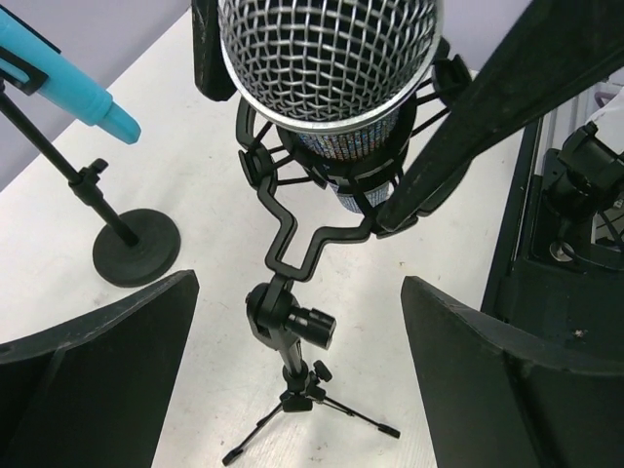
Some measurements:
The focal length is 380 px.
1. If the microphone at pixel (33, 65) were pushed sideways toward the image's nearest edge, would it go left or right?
left
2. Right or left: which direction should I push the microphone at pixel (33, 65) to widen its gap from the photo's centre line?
left
